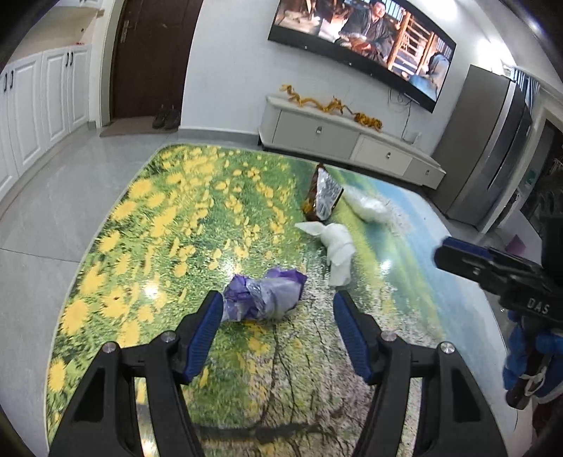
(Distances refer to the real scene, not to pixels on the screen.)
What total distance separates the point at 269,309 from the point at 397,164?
1827 mm

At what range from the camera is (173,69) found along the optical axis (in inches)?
54.28

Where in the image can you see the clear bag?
[366, 207]

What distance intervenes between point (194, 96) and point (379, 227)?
1.52 metres

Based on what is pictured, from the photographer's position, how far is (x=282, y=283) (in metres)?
0.16

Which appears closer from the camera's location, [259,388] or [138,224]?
[259,388]

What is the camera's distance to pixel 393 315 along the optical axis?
18.7cm

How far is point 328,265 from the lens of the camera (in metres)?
0.21

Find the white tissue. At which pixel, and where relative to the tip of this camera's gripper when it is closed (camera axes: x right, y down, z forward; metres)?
(340, 250), offset (0.057, -0.022, 0.065)

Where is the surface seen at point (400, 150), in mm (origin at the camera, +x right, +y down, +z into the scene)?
(982, -690, 1439)

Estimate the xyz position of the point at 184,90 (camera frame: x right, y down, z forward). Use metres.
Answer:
(-0.656, -1.026, 1.151)

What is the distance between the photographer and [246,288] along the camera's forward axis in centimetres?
13.6

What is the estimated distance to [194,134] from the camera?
1.40 meters

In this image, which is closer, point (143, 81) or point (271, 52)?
point (271, 52)

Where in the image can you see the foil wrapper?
[322, 195]

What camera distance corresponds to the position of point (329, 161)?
5.212 feet

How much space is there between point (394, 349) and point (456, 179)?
2.34 metres

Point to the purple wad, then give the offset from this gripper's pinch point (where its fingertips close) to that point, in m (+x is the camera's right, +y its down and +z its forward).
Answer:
[264, 299], offset (-0.009, 0.006, 0.007)

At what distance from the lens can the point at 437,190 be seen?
178.4 centimetres

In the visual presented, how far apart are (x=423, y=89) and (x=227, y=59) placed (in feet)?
5.22

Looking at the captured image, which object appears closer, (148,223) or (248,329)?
(248,329)
